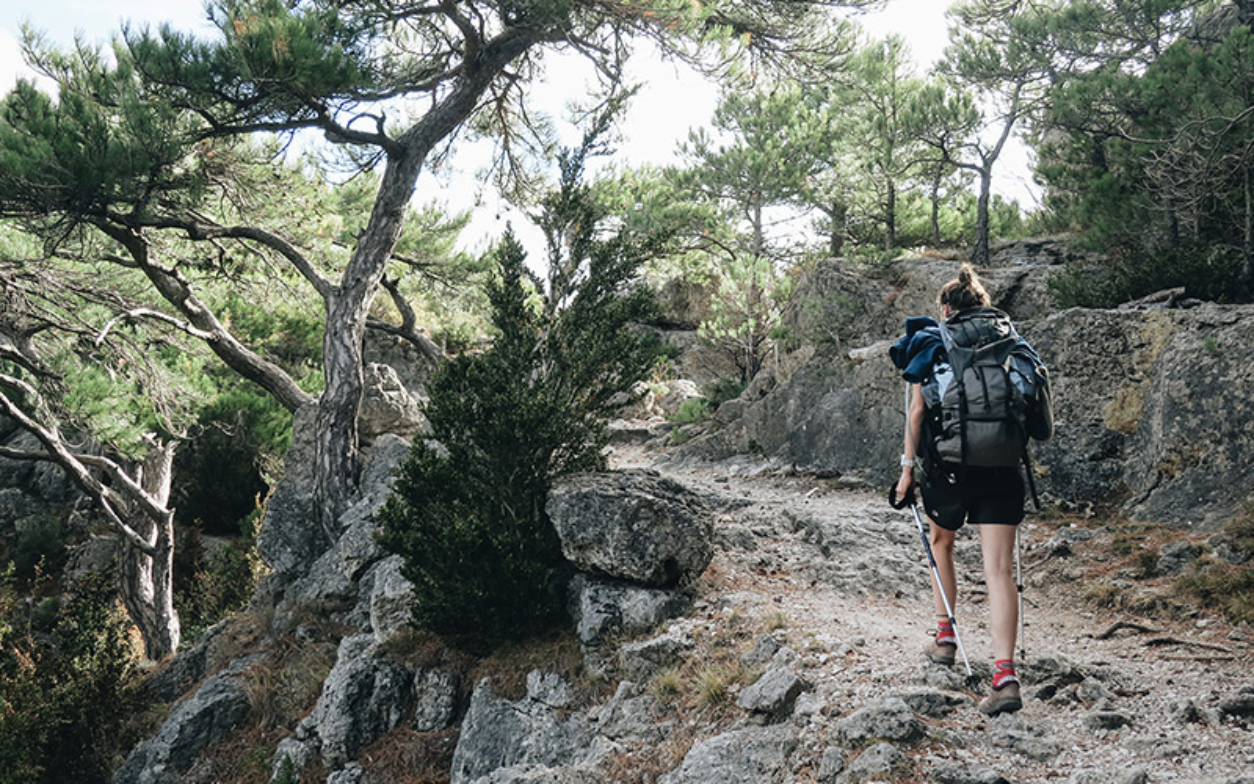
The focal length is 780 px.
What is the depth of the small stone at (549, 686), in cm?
540.2
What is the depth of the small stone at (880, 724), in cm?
350.8
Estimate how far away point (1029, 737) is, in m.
3.344
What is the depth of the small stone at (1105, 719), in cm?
342.6
